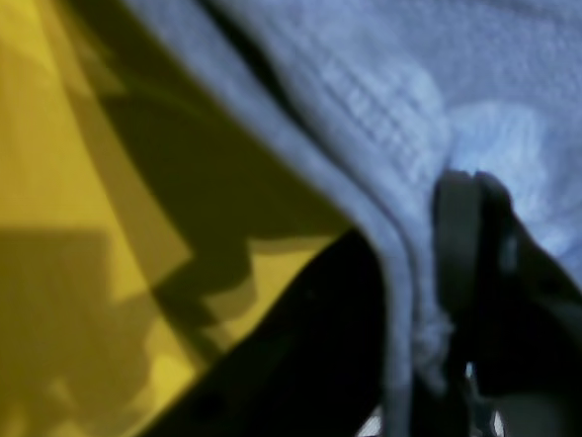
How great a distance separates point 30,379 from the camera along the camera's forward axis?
18.2 centimetres

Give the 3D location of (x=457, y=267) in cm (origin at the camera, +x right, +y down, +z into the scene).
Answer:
(3.0, 0.9, 9.4)

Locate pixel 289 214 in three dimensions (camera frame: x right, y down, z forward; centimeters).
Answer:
(0.1, -0.2, 20.1)

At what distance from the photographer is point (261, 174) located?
201 millimetres

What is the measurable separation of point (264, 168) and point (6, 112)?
75 mm

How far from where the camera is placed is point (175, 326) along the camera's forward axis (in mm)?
191

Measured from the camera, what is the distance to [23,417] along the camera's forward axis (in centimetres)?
18.1

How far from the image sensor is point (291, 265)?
0.201m

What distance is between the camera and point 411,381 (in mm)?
94

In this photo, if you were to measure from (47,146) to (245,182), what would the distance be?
5.8 centimetres

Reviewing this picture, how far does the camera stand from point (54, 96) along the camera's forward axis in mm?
190

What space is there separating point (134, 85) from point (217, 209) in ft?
0.154

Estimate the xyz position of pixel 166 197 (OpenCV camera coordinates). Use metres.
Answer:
(-0.039, -0.007, 0.194)

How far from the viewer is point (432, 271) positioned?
95mm

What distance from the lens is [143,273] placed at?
0.626 ft

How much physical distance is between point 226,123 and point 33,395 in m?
0.103

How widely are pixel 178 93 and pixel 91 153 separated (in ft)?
0.109
